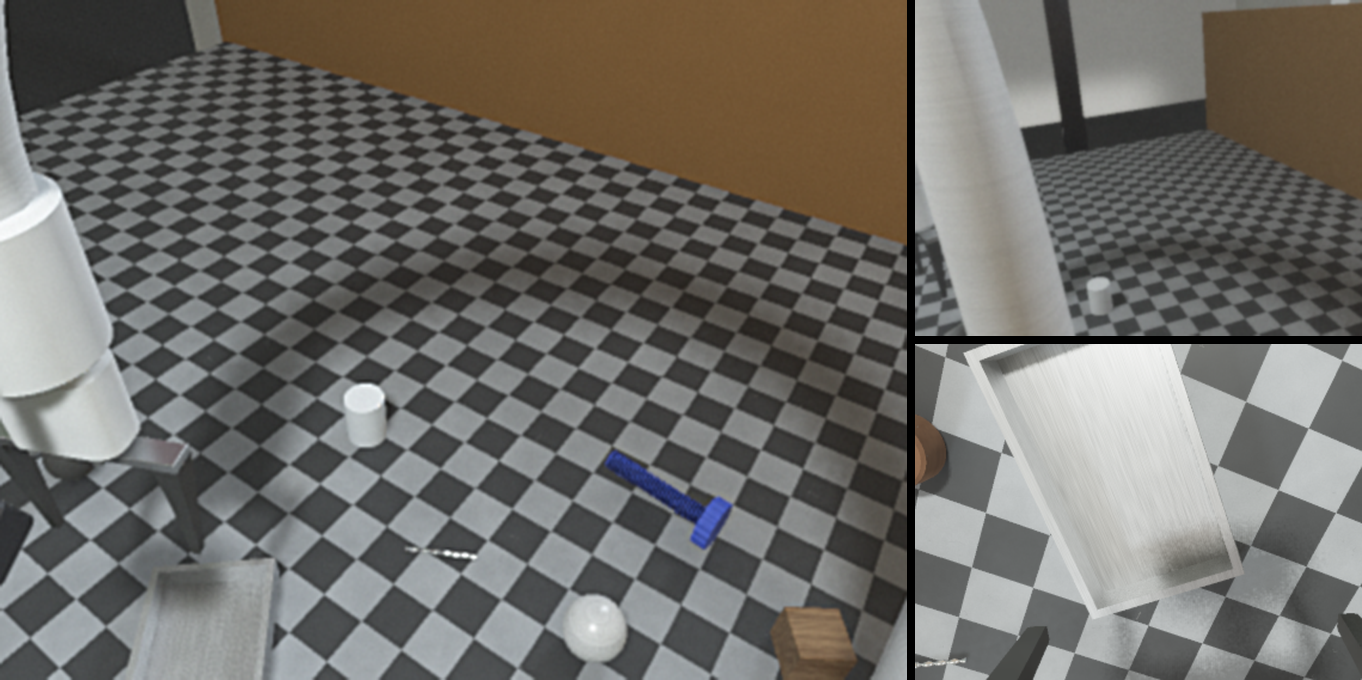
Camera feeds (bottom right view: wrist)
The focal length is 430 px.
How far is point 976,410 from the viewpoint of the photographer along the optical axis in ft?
0.703

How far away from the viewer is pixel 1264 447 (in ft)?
0.671

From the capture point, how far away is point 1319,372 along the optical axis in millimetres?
190

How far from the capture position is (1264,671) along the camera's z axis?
0.250 metres

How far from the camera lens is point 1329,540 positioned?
217mm

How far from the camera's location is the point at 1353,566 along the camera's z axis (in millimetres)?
221

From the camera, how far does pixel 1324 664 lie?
0.244 m

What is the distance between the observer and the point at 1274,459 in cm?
20.6

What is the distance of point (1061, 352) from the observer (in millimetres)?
198
